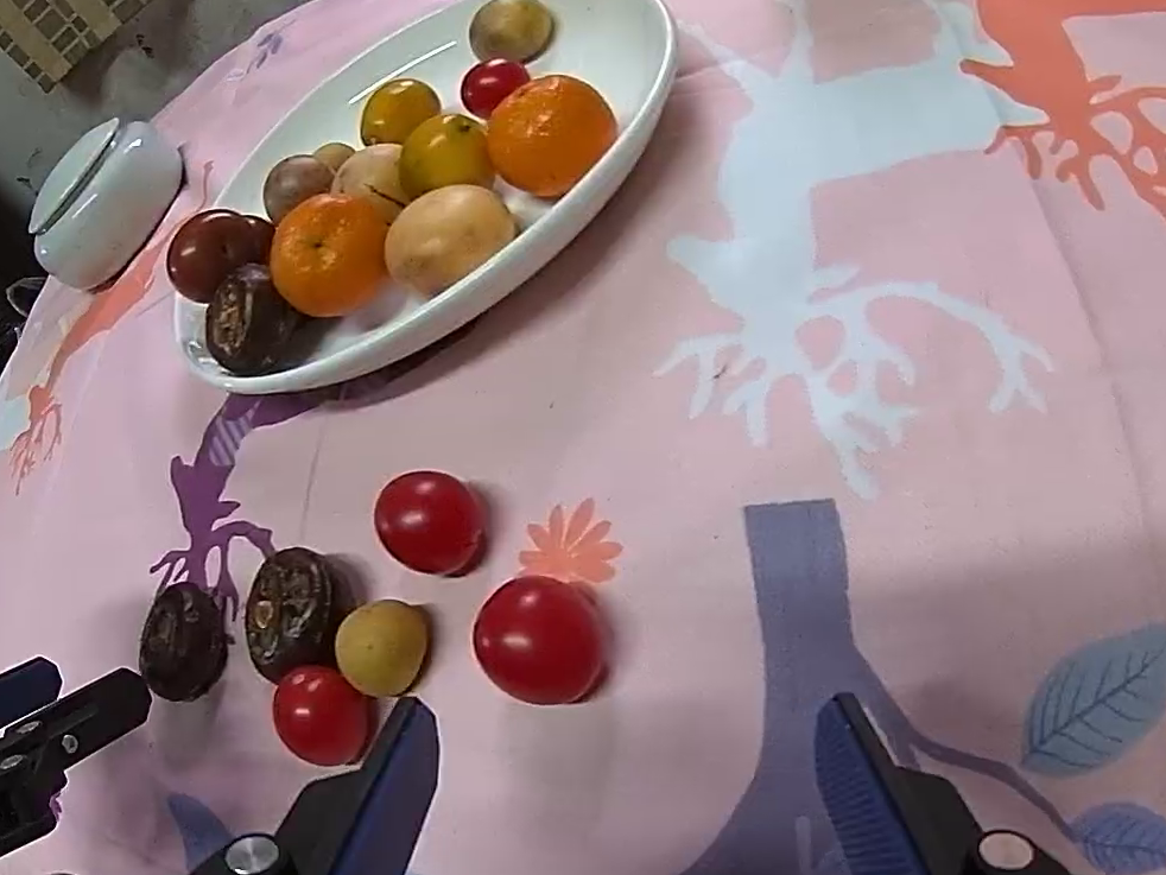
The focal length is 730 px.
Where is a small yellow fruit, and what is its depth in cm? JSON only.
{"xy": [386, 635], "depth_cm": 19.1}
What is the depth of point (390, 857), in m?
0.09
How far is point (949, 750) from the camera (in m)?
0.15
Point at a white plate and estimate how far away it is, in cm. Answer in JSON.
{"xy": [616, 40], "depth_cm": 27.5}
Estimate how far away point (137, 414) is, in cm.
32.5
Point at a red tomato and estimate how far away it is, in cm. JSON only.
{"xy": [537, 629], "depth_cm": 16.9}
